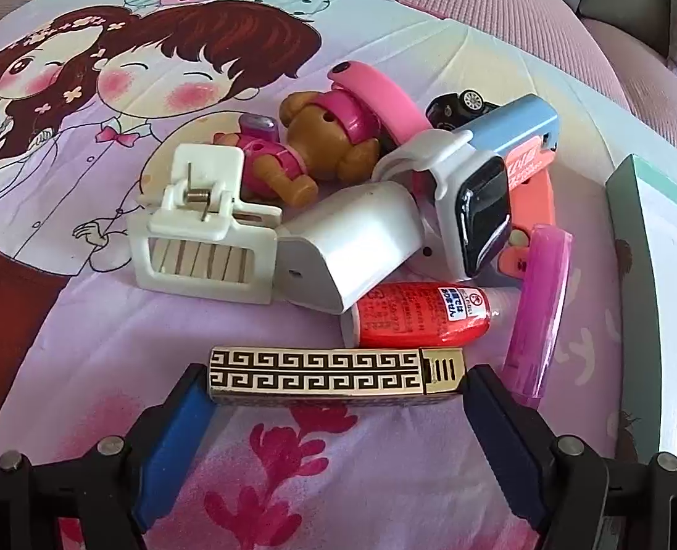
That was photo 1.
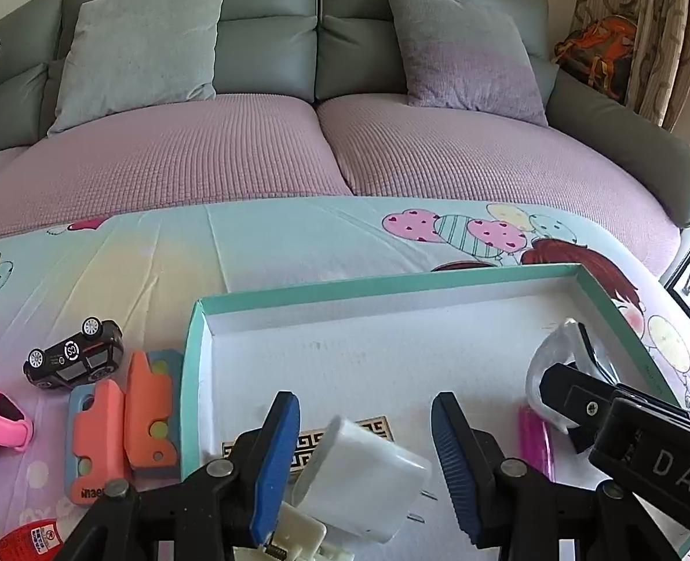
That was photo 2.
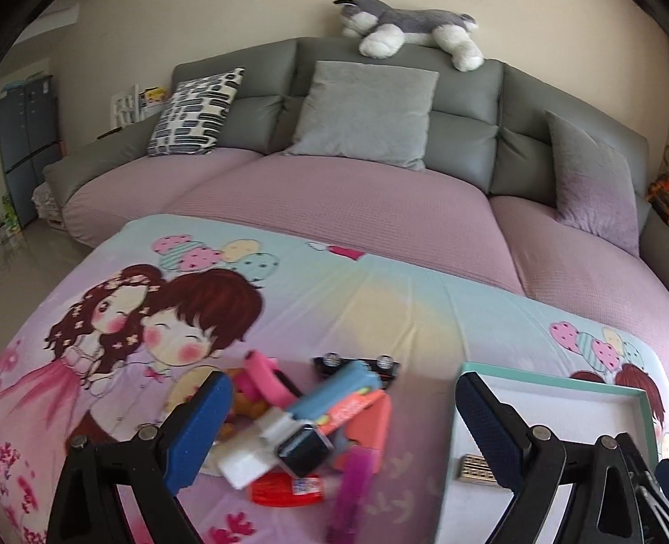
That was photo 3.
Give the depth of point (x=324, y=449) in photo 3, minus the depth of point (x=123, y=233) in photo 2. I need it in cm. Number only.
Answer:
-13
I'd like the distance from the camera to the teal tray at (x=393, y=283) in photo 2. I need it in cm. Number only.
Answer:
22
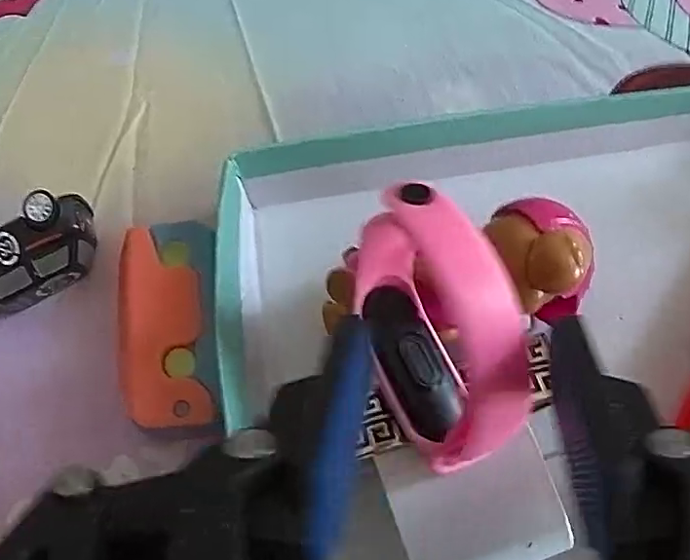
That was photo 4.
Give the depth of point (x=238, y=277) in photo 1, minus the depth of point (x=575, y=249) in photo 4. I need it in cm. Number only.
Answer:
-3
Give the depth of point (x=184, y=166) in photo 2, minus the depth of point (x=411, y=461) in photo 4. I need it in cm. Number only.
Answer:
26
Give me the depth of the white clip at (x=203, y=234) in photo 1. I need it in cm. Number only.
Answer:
10
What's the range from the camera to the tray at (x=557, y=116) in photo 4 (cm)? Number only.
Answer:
20
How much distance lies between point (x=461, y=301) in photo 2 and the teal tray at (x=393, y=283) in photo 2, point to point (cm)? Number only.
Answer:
6
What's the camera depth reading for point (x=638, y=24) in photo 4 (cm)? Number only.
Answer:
25
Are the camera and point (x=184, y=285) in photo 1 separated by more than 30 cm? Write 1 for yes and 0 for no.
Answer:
0
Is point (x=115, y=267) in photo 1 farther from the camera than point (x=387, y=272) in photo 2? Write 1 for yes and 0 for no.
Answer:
0
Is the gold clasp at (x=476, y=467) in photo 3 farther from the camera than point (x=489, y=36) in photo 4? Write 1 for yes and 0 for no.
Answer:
0
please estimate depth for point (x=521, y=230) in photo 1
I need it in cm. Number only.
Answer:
15
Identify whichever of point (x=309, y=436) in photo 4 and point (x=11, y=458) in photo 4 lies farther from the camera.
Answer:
point (x=11, y=458) in photo 4
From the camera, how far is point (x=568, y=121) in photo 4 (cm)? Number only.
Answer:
20
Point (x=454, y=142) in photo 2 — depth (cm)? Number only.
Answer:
52
